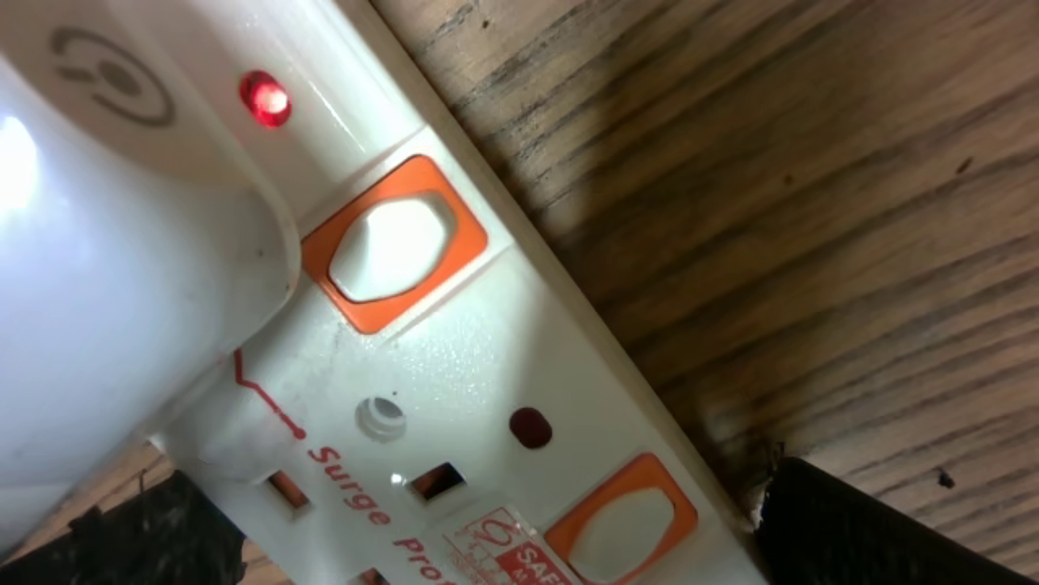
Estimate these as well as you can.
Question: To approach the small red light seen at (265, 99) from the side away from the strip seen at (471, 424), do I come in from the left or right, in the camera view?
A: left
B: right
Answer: A

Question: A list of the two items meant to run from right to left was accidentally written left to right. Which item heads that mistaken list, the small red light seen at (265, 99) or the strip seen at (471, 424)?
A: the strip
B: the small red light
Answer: B

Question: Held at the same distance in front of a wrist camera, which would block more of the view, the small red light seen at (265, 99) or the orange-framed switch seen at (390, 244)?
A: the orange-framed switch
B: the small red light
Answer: A

